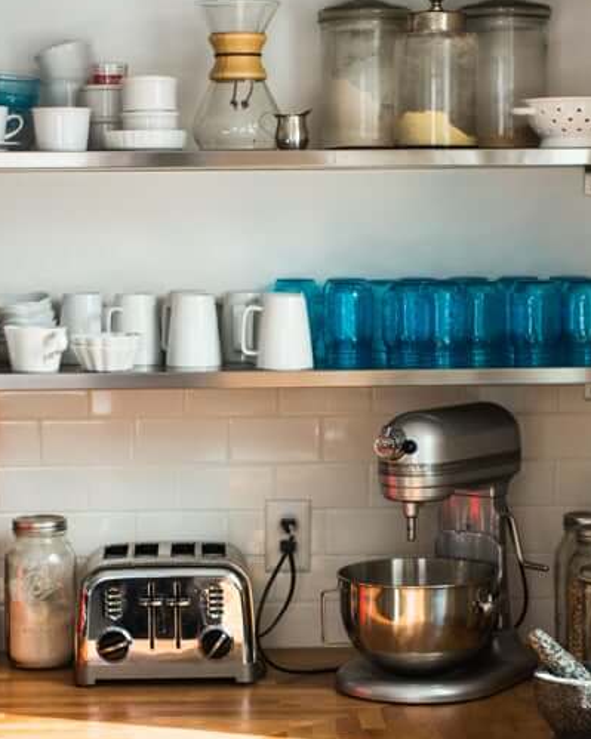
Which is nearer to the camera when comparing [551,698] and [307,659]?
[551,698]

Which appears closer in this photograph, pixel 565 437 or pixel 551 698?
pixel 551 698

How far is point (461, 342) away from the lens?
3188 millimetres

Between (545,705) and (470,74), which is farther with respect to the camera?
(470,74)

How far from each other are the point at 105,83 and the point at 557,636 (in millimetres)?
1328

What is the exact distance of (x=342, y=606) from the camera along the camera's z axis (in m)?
3.08

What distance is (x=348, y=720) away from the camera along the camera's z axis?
9.71ft

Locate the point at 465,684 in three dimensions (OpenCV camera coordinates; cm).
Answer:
(29, 54, 305)

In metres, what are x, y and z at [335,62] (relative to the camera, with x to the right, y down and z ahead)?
(0.07, -0.55, 3.18)

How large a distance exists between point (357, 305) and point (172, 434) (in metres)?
0.48

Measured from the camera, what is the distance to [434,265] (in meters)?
3.41

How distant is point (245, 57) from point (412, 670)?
1.10 metres

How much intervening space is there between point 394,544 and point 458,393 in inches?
12.5

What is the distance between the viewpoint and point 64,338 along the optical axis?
3101 mm

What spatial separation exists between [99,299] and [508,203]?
31.8 inches

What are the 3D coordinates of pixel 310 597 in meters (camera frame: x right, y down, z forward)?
(0.03, 0.44, 3.45)

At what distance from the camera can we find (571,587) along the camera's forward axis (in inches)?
123

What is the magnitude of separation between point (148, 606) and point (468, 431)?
649 mm

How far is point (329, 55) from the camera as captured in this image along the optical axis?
10.5 ft

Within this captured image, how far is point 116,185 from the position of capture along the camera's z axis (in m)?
3.35

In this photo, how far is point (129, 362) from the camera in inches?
123
